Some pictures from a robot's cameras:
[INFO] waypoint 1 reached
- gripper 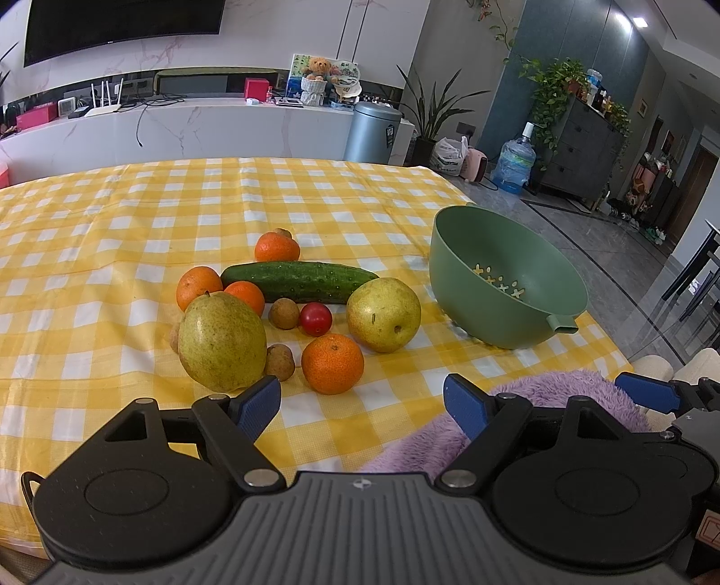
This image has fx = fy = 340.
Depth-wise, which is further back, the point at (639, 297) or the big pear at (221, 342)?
point at (639, 297)
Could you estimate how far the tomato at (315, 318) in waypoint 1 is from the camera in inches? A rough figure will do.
11
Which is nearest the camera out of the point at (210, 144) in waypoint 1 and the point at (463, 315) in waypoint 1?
point at (463, 315) in waypoint 1
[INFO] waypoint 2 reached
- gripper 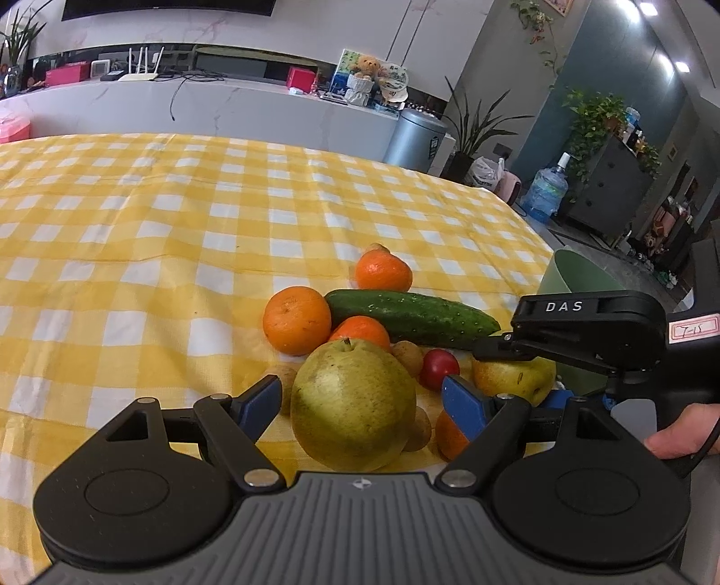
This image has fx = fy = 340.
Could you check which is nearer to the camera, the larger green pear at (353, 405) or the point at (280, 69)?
larger green pear at (353, 405)
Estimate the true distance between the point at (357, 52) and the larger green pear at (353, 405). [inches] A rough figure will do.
76
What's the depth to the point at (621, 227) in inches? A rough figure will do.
104
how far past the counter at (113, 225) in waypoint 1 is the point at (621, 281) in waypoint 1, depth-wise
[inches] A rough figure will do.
54
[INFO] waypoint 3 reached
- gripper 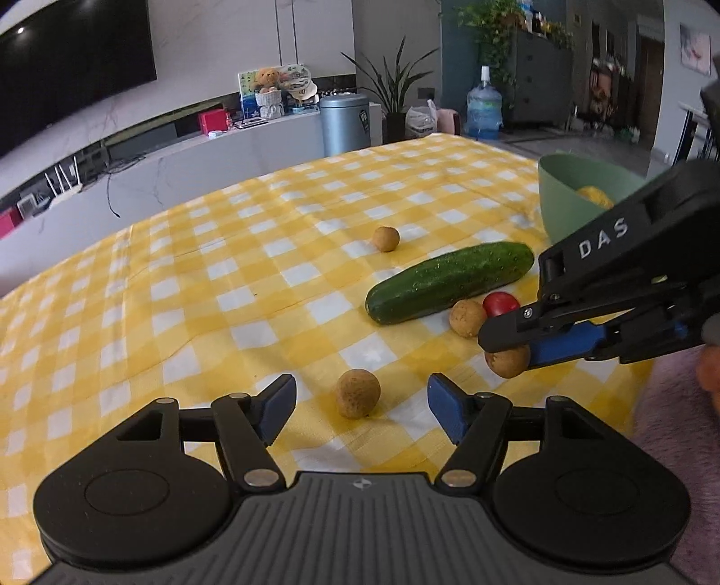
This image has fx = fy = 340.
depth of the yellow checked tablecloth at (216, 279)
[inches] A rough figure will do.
12
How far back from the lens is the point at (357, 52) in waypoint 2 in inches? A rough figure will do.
58
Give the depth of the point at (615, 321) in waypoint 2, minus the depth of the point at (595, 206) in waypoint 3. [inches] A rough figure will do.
-4
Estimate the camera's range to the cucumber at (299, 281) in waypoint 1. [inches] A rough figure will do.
12
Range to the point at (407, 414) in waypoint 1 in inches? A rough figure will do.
9
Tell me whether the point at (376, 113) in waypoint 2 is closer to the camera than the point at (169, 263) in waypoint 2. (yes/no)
no
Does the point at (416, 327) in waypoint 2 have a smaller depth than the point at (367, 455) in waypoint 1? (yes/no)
no
